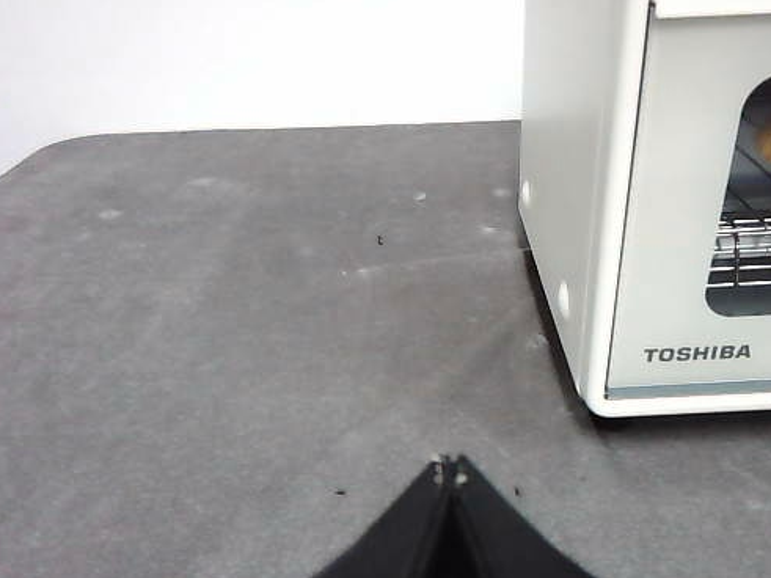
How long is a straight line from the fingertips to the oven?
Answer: The straight-line distance between the gripper tips and the oven is 0.156 m.
